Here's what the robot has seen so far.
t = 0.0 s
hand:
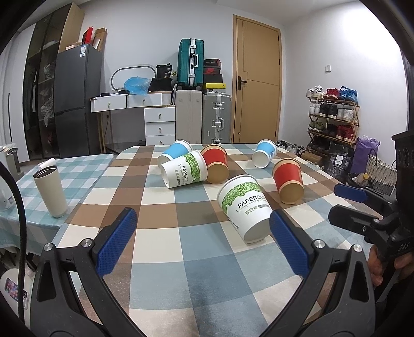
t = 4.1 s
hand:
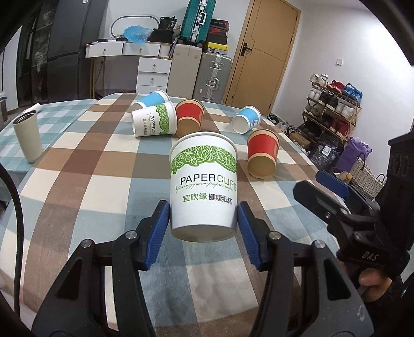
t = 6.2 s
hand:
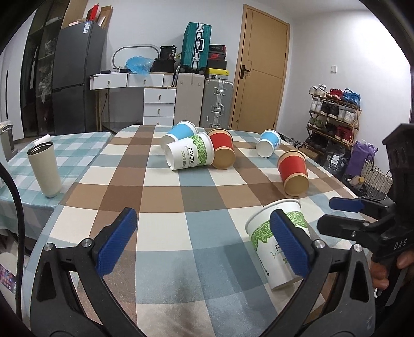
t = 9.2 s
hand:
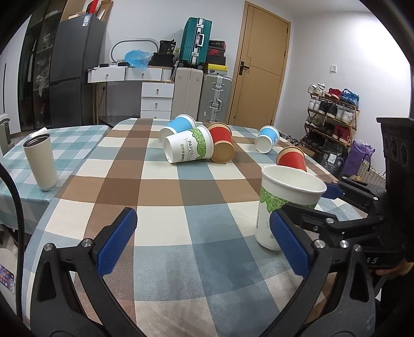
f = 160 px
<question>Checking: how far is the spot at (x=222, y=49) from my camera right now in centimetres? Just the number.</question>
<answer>158.8</answer>
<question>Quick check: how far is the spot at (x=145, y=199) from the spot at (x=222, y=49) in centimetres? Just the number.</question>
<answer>201.9</answer>
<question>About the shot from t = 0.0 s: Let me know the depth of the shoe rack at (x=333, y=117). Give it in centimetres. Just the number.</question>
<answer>124.3</answer>
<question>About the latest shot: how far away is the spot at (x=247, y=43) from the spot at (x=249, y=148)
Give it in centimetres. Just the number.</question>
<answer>234.0</answer>
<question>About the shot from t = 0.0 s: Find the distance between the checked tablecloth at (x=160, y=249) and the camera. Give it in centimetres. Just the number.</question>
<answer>18.4</answer>
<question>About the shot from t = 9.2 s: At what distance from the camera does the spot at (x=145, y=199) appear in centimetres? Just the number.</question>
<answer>21.6</answer>
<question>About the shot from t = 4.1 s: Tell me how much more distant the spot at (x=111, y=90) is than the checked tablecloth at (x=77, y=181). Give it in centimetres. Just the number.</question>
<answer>154.4</answer>
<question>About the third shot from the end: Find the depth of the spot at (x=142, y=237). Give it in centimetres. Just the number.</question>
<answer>7.7</answer>
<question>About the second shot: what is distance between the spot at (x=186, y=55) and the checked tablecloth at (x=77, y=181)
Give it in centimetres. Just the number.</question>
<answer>167.2</answer>
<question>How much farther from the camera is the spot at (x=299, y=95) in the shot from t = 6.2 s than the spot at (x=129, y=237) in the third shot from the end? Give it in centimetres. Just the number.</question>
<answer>196.3</answer>
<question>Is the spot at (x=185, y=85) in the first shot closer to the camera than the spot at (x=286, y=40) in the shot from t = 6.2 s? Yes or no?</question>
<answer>yes</answer>
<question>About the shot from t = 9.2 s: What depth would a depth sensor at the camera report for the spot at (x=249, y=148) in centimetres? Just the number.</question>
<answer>46.9</answer>
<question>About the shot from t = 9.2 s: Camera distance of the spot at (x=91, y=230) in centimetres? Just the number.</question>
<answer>14.4</answer>
